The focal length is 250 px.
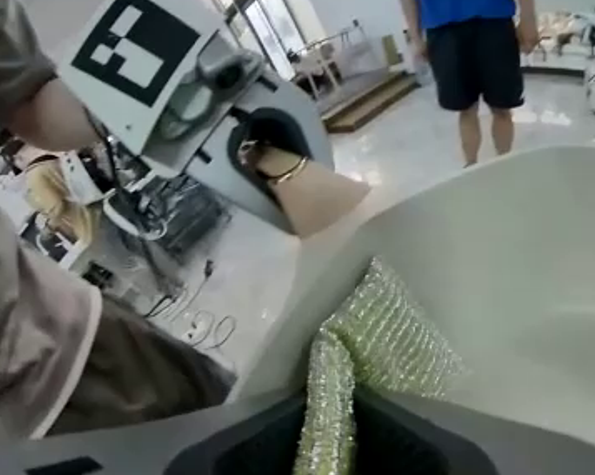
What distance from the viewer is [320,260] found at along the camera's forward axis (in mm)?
120

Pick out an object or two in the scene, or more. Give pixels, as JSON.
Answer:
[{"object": "scrubber", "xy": [372, 340]}]

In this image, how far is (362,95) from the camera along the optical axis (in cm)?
304.2

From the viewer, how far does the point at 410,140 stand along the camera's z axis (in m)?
2.02

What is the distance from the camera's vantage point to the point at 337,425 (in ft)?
0.23

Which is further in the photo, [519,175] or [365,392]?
[519,175]

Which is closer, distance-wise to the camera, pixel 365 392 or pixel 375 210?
pixel 365 392

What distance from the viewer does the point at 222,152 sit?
0.17 metres

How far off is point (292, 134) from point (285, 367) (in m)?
0.16

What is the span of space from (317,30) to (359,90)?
1916 millimetres

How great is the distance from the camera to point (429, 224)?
12.3 cm

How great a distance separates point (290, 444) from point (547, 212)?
0.573ft

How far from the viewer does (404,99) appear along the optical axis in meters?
2.82

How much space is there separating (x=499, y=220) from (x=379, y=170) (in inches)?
77.03

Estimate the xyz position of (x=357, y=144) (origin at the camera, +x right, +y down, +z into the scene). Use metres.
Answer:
(0.590, -0.961, 2.465)

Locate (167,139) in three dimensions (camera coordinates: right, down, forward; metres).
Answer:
(-0.085, -0.065, 0.156)

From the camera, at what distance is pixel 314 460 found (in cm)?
6.3

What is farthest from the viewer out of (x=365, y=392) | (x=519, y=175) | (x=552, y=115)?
(x=552, y=115)
